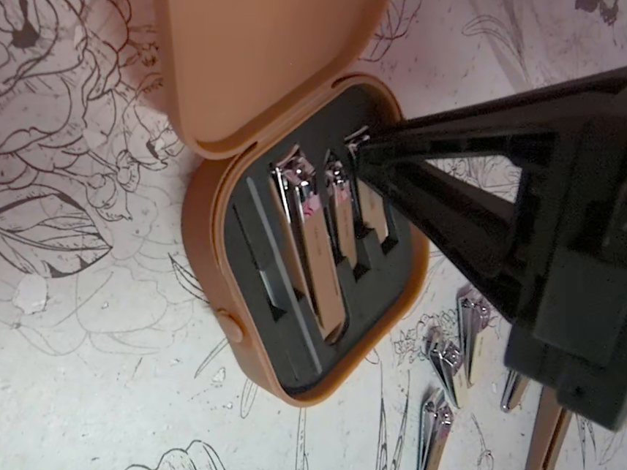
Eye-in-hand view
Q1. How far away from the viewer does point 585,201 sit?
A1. 15.7 centimeters

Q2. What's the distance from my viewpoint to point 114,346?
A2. 16.5 centimeters

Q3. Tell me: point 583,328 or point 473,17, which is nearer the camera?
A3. point 583,328

